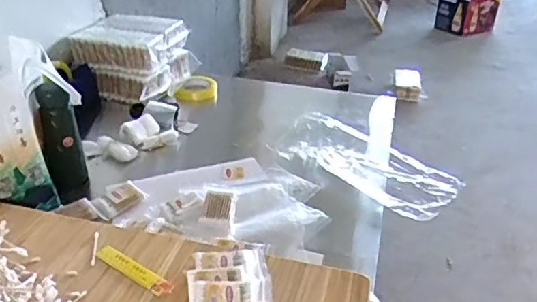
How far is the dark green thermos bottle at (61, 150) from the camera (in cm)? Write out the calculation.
Edges: (47, 80), (72, 202)
Physical span ≈ 24.2 cm
Apparent span = √((72 − 47)² + (202 − 80)²) = 125 px
Focal length ≈ 520 px
Depth = focal length × physical span / apparent span = 520 × 24.2 / 125 = 100.7 cm
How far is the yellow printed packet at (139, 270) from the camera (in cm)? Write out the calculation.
Edges: (100, 248), (170, 293)
Physical span ≈ 12.4 cm
Apparent span = √((170 − 100)² + (293 − 248)²) = 83 px
Depth = focal length × physical span / apparent span = 520 × 12.4 / 83 = 77.7 cm
